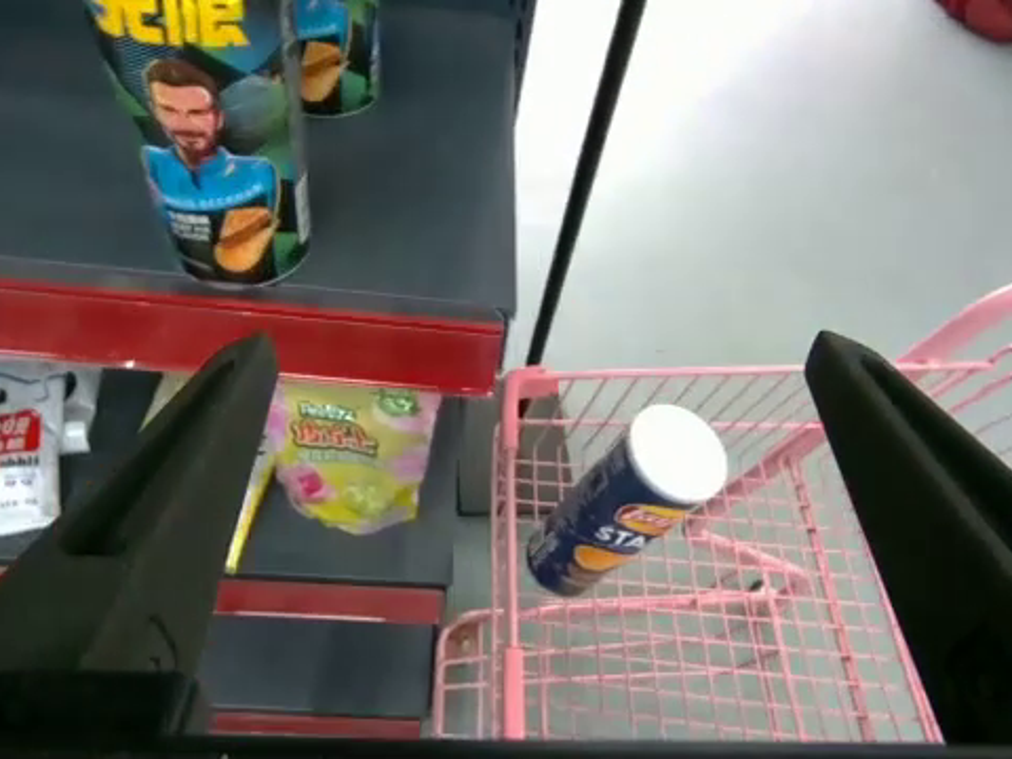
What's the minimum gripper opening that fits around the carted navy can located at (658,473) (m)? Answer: 0.066 meters
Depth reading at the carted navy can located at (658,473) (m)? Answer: 0.428 meters
